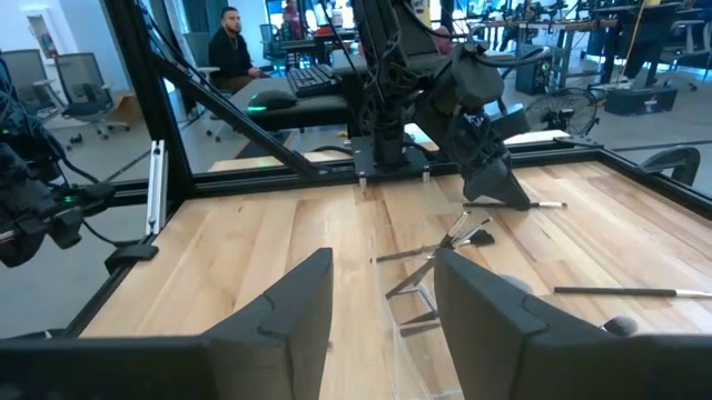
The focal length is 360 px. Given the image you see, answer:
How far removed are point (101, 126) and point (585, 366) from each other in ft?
17.67

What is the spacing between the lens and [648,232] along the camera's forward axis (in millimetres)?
428

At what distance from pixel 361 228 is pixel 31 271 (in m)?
2.10

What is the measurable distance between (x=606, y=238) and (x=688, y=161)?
9.83 inches

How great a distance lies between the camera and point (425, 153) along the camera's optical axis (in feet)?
2.12

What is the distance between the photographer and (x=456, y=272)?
0.291 ft

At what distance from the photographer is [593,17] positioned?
367.1 centimetres

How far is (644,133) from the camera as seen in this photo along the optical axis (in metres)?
3.04

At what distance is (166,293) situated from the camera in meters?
0.40

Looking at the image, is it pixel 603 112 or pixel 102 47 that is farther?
pixel 102 47

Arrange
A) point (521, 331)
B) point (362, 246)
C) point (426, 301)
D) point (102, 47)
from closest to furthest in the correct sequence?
point (521, 331) < point (426, 301) < point (362, 246) < point (102, 47)

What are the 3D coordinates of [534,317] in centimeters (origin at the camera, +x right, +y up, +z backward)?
(3.3, -2.1, -6.5)

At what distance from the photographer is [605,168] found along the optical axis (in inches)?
23.43

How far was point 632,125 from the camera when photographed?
10.679ft

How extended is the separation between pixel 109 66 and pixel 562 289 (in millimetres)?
5673

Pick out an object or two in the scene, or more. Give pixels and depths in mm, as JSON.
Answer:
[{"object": "table", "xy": [267, 239], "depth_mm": 482}]

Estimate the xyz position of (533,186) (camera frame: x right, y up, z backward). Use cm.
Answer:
(28.1, 2.5, -56.0)

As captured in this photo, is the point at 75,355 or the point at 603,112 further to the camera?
the point at 603,112
